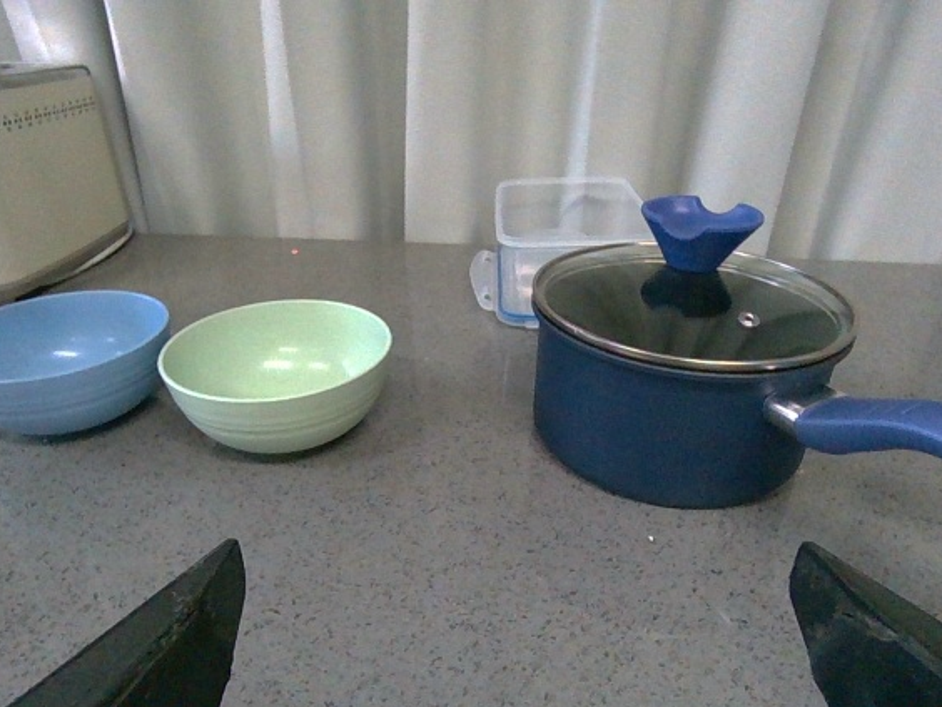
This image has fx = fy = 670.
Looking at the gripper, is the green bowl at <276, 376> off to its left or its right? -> Left.
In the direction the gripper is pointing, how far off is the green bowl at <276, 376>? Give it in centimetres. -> About 31.7 cm.
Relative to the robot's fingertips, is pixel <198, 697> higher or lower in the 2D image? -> Lower.
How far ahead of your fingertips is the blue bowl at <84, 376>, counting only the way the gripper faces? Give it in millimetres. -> About 250 mm.
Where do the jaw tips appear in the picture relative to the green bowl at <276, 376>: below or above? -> Below.
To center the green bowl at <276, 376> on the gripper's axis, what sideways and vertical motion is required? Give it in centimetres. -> Left by 12.4 cm, down by 13.3 cm.
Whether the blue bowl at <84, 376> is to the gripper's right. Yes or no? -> No.
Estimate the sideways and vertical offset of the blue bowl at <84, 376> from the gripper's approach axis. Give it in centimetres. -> Left by 21.2 cm, down by 9.8 cm.
